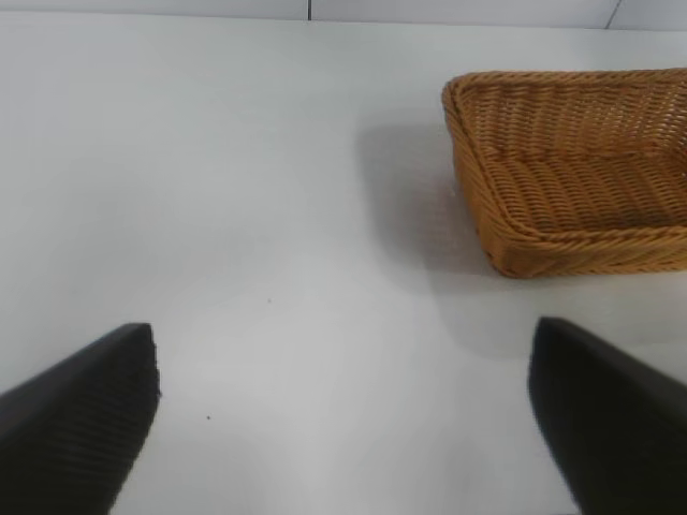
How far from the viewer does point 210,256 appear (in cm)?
45.0

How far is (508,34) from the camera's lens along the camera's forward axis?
70.6 cm

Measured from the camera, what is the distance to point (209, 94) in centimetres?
57.9

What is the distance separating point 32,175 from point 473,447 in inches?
16.69

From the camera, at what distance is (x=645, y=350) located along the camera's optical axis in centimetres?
43.4

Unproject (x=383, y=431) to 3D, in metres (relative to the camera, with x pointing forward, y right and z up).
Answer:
(0.379, 0.023, -0.129)

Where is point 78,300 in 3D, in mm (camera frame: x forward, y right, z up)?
(417, -202, -44)

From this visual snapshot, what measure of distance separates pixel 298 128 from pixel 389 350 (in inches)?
10.05

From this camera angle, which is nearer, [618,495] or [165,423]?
[618,495]

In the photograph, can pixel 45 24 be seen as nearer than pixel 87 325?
No

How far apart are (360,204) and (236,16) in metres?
0.33

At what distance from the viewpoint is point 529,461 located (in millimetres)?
376

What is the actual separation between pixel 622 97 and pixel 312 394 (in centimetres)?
38.9

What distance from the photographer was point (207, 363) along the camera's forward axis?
39.6cm

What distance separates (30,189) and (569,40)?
63.2 centimetres

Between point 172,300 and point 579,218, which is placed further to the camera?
point 579,218

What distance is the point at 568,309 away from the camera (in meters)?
0.45

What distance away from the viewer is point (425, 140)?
56.1 cm

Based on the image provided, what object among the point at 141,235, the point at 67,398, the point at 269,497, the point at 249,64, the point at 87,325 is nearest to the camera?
the point at 67,398

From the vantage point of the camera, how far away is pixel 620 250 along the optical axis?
40.3 centimetres

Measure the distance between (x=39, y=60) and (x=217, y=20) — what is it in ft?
0.65

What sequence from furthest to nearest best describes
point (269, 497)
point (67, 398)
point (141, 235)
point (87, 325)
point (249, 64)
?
1. point (249, 64)
2. point (141, 235)
3. point (87, 325)
4. point (269, 497)
5. point (67, 398)

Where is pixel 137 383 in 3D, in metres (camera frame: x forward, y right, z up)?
(0.114, -0.043, -0.029)
